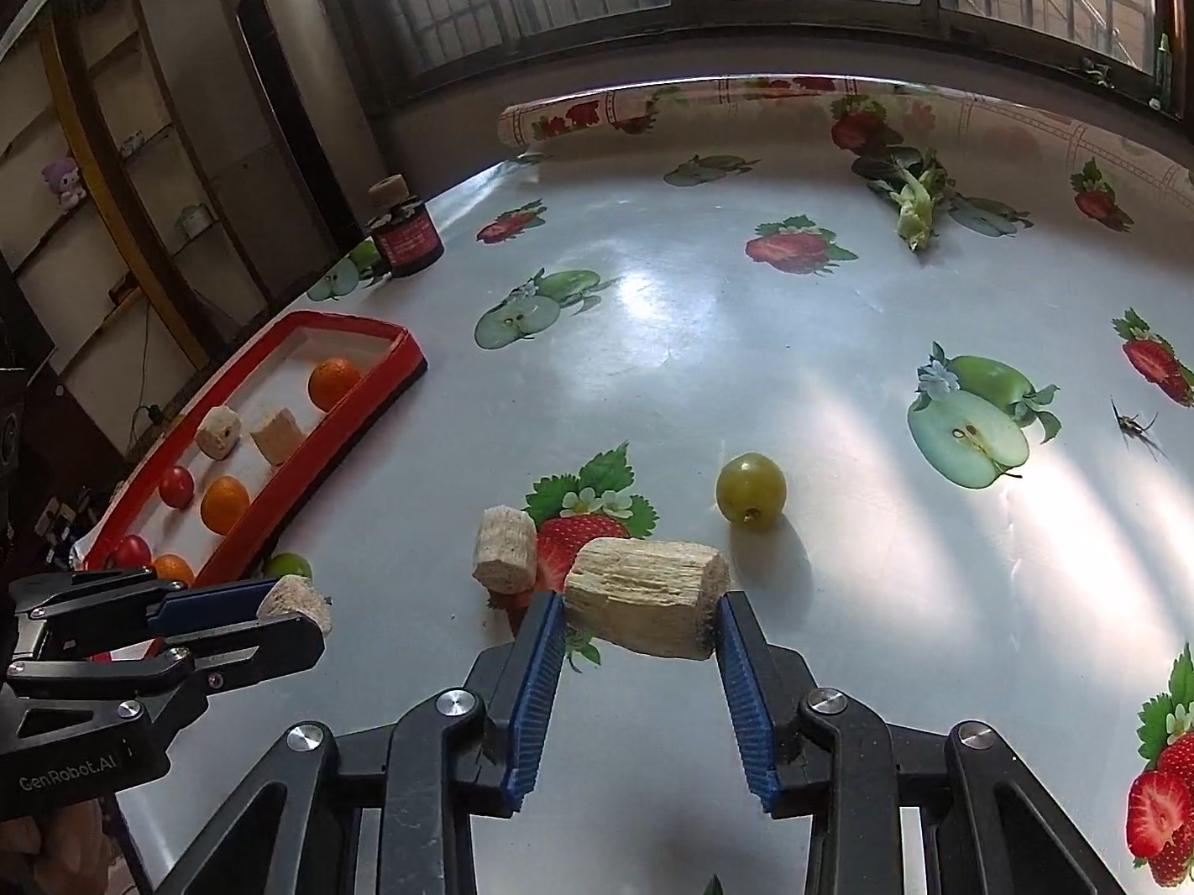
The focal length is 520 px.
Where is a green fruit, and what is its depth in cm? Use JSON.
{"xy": [751, 486], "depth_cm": 17.7}
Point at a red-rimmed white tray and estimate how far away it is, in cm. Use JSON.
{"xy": [270, 373], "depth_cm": 36.5}
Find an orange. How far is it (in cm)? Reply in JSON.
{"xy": [224, 505], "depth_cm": 23.0}
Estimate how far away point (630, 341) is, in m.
0.277
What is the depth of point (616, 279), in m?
0.325
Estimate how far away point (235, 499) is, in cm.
23.6
